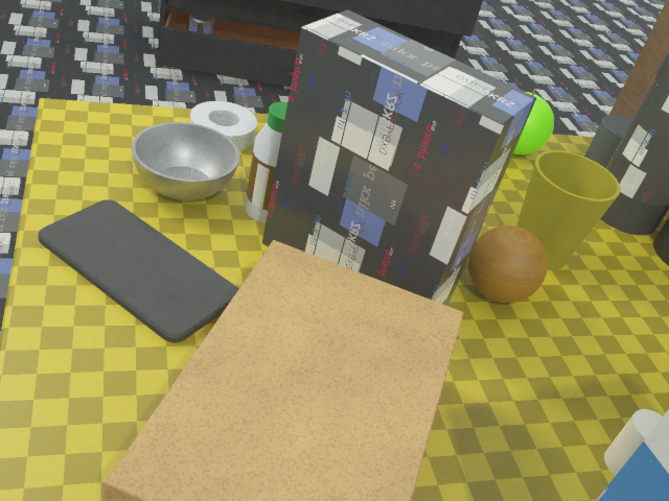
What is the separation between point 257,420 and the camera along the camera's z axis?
15.70 inches

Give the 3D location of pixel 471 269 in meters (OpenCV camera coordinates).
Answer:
(0.117, 0.016, 0.614)

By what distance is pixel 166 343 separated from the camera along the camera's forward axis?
521 millimetres

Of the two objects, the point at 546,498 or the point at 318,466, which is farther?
the point at 546,498

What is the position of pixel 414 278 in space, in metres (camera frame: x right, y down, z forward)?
(0.061, 0.021, 0.548)

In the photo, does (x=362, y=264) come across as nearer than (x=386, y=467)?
No

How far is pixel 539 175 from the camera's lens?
25.05 inches

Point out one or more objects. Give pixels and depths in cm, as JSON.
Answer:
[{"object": "phone", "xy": [139, 269], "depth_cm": 56.1}, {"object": "ball", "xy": [507, 264], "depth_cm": 59.0}, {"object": "box", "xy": [390, 154], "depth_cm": 50.9}]

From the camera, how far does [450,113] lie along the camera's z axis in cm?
46.8

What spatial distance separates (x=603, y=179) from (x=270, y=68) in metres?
1.593

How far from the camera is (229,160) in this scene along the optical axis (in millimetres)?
671

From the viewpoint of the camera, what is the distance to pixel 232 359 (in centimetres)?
42.8

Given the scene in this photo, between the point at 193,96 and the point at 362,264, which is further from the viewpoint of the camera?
the point at 193,96

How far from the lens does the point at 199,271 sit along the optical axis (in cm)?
57.3

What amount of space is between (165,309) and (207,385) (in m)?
0.140

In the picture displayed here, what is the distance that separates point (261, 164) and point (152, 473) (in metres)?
0.316

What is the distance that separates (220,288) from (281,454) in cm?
20.5

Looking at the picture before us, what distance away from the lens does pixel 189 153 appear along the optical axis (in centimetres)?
68.7
